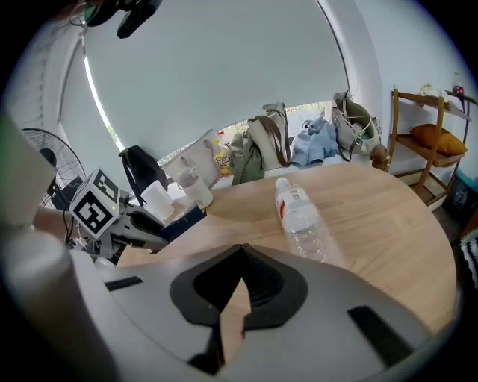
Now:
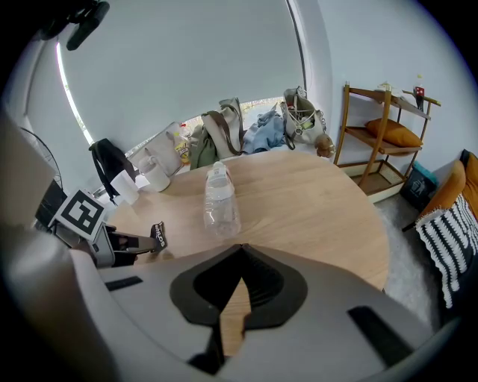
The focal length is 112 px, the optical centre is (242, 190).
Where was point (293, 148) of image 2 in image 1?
[348, 159]
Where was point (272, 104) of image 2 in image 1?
[316, 109]
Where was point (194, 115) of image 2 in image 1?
[234, 121]
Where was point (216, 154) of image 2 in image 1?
[262, 165]
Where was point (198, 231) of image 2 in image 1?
hidden
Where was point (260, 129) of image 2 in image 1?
[313, 137]
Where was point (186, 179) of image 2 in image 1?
[234, 195]
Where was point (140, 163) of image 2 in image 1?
[179, 175]
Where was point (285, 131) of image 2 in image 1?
[338, 140]
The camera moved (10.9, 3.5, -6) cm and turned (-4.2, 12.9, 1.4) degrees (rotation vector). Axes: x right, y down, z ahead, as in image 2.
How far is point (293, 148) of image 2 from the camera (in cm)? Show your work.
Same point in image 1: (348, 159)
Lens distortion: too large to triangulate
Depth by eye ≈ 51.9 cm
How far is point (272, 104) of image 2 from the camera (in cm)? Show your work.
Same point in image 1: (316, 109)
Lens distortion: too large to triangulate
Depth by eye ≈ 55.1 cm
